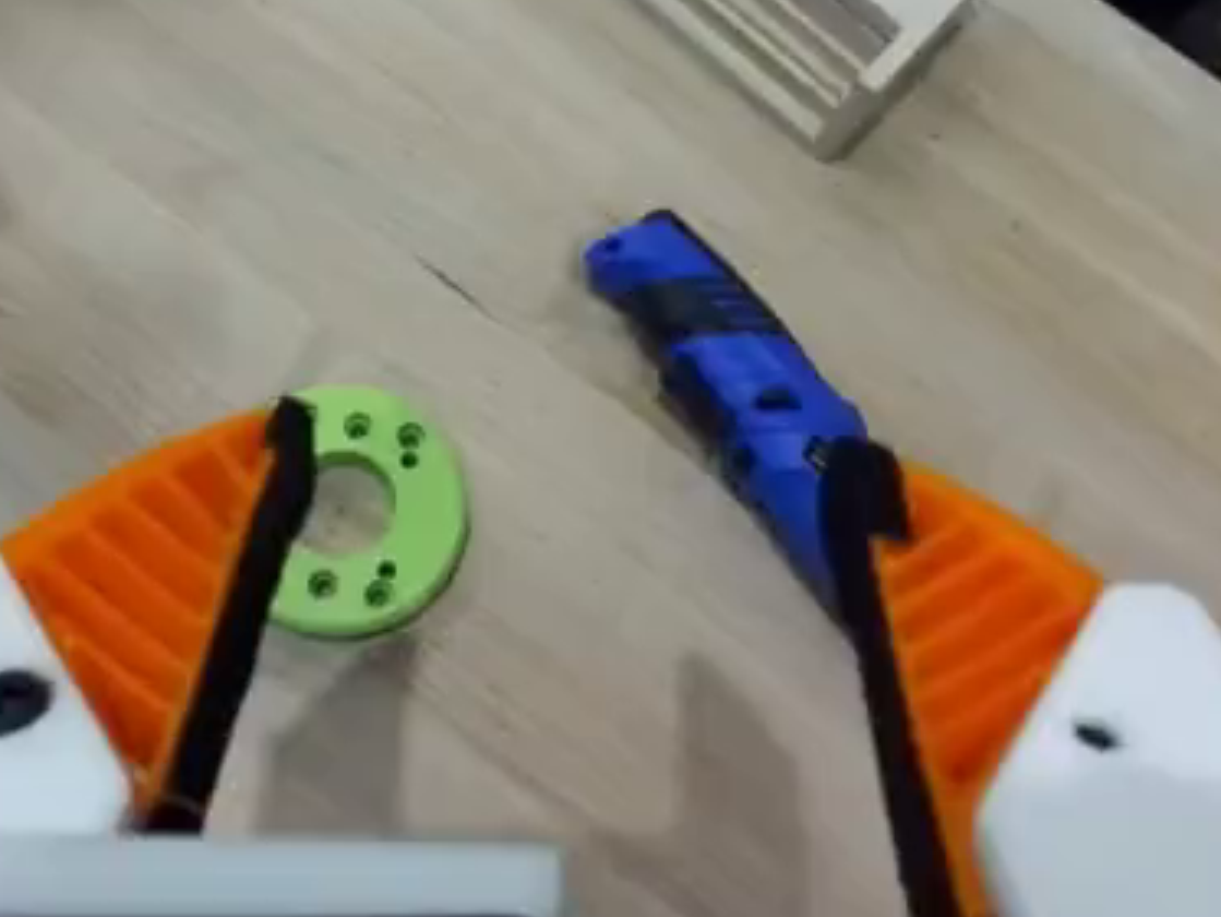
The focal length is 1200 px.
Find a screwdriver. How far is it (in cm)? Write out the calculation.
Position in the image: (728, 394)
Edges: (701, 440), (807, 357)
Span in pixels = sqrt((807 - 701)^2 + (440 - 357)^2) = 135 px
True span: about 4.9 cm
Depth = focal length * true span / span in pixels = 1200 * 4.9 / 135 = 43.6 cm
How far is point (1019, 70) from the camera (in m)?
0.549
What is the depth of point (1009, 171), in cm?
52.9
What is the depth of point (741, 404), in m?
0.430
